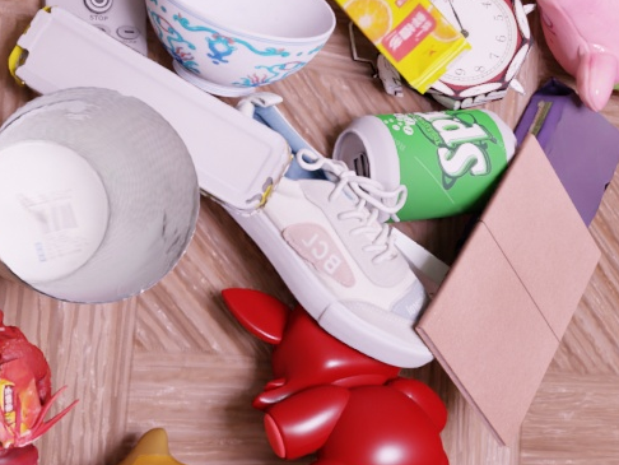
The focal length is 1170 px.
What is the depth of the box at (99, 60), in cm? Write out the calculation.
Edges: (21, 35), (276, 182)
Physical span ≈ 20.6 cm
Apparent span = √((276 − 21)² + (182 − 35)²) = 294 px
Depth = focal length × physical span / apparent span = 1170 × 20.6 / 294 = 82.0 cm
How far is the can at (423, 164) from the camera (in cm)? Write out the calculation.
Edges: (332, 157), (515, 147)
Physical span ≈ 15.1 cm
Apparent span = √((515 − 332)² + (157 − 147)²) = 183 px
Depth = focal length × physical span / apparent span = 1170 × 15.1 / 183 = 96.5 cm
